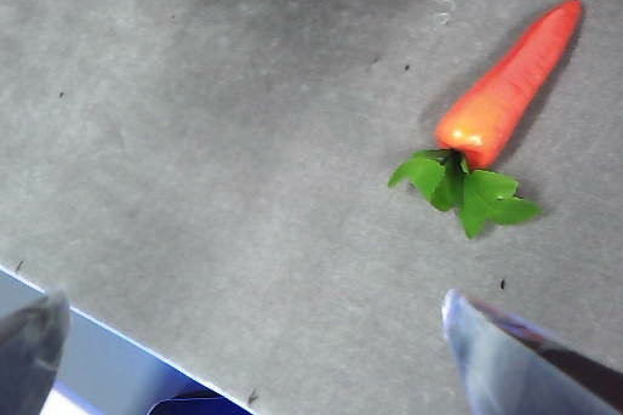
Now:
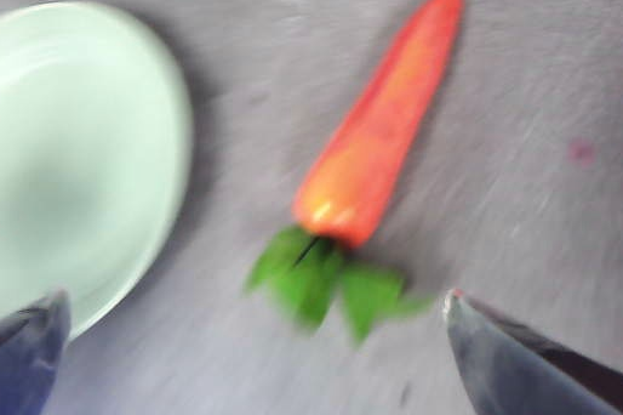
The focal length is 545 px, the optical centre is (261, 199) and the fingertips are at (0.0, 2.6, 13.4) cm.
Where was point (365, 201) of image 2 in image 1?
[494, 131]
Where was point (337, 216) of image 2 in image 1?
[471, 137]
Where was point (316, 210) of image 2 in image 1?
[455, 132]
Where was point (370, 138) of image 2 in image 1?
[503, 87]
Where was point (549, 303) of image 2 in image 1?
out of view
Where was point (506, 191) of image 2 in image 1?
[602, 149]
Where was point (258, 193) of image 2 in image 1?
[401, 131]
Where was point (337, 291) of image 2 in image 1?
[460, 198]
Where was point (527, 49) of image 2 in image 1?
out of view
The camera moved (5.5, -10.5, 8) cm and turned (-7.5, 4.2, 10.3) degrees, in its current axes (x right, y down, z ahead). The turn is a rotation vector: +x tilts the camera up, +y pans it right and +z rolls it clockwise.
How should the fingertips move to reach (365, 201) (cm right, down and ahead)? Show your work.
Match in image 1: (494, 131)
Lens distortion: small
Corrected for the turn = (494, 131) rotated by (7.5, -4.2, -10.3) degrees = (432, 23)
Shift in y = 23 - 201 = -178 px
Pixels from centre = 23 - 199 = -176 px
Depth = (focal length * move down - pixels from centre * move ahead) / shift = (545 * (-10.5) - (-176) * 8) / (-178) = (-5722.5 - (-1408)) / (-178) = -4314.5 / (-178) = 24.2 cm
Right of the camera = (x - centre x) * depth / focal length = (365 - 261) * 24.2 / 545 = 4.6 cm
Down from the camera = (y - centre y) * depth / focal length = (201 - 199) * 24.2 / 545 = 0.1 cm
Offset = (right, down, depth) - fingertips = (4.6, 0.1, 24.2) - (0.0, 2.6, 13.4) = (4.6, -2.5, 10.8) cm
If I closed now, would that point be between the fingertips? no
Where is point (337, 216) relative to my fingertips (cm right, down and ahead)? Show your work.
Match in image 1: (471, 137)
Lens distortion: small
Corrected for the turn = (471, 137) rotated by (7.5, -4.2, -10.3) degrees = (411, 32)
Shift in y = 32 - 216 = -184 px
Pixels from centre = 32 - 199 = -167 px
Depth = (focal length * move down - pixels from centre * move ahead) / shift = (545 * (-10.5) - (-167) * 8) / (-184) = (-5722.5 - (-1336)) / (-184) = -4386.5 / (-184) = 23.8 cm
Right of the camera = (x - centre x) * depth / focal length = (337 - 261) * 23.8 / 545 = 3.3 cm
Down from the camera = (y - centre y) * depth / focal length = (216 - 199) * 23.8 / 545 = 0.7 cm
Offset = (right, down, depth) - fingertips = (3.3, 0.7, 23.8) - (0.0, 2.6, 13.4) = (3.3, -1.9, 10.4) cm
If I closed now, would that point be between the fingertips? no
